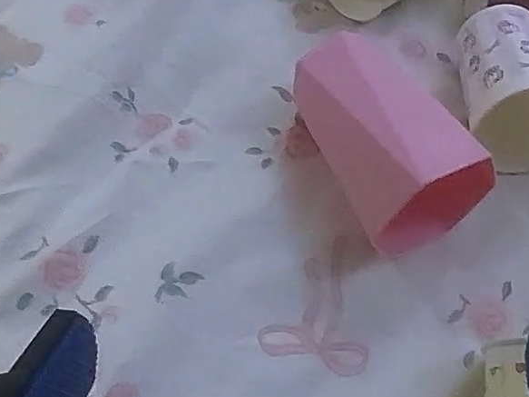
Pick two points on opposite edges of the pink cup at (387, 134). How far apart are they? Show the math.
Physical span ≈ 5.5 cm
Opposite edges: (331, 167), (440, 104)
Span in pixels = √((440 − 331)² + (167 − 104)²) = 126 px
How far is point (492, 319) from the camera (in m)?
0.251
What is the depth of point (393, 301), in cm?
25.1
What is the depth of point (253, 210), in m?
0.264
